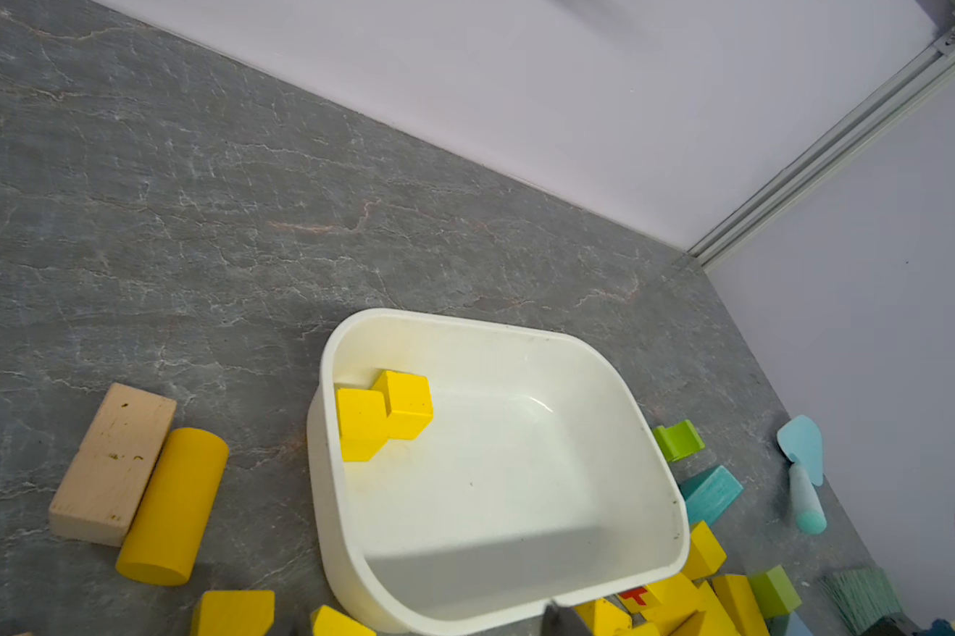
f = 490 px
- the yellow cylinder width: 3 centimetres.
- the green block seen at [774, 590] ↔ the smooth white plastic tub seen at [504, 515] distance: 25 centimetres.
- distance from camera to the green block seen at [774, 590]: 40 centimetres.
